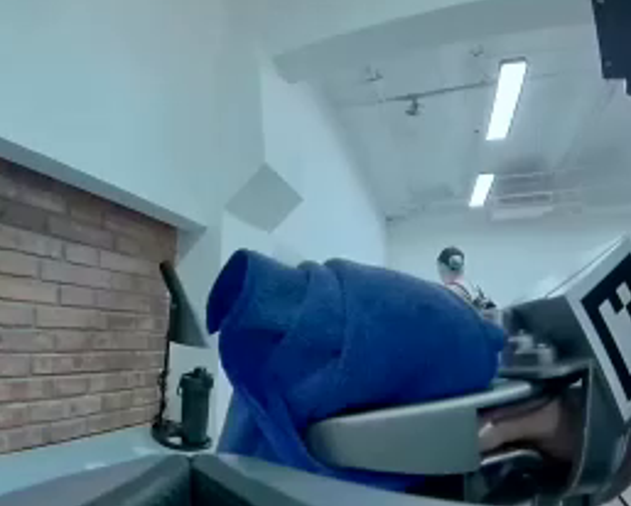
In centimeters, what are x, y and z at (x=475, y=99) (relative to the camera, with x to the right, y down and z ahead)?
(154.9, -141.2, 348.0)

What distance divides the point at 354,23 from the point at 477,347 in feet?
5.124

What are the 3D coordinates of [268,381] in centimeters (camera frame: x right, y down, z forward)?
(-1.8, 5.5, 15.4)

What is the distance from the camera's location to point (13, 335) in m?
0.610

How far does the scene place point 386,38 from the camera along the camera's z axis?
1.458m

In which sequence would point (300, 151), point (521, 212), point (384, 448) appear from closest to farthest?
point (384, 448)
point (300, 151)
point (521, 212)

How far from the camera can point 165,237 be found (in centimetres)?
118.2

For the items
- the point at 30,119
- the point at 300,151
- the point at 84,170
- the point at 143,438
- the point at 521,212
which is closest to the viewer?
the point at 30,119

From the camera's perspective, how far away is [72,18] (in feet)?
2.278

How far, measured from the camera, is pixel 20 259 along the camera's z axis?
2.134 feet

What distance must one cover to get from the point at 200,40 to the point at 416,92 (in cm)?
258.6

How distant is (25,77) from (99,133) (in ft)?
0.739

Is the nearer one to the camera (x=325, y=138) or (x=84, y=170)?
(x=84, y=170)

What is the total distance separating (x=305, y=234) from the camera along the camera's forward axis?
219.9 cm

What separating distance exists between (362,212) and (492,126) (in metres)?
1.578

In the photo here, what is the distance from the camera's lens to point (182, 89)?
3.726ft

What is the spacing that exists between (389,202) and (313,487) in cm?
538.3

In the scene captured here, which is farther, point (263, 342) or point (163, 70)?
point (163, 70)

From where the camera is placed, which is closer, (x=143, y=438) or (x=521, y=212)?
(x=143, y=438)

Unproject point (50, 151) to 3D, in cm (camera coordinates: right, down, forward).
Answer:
(-53.6, -22.6, 62.6)

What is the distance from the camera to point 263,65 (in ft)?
4.564

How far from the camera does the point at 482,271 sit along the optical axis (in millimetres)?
5110

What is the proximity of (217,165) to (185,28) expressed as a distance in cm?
53.9
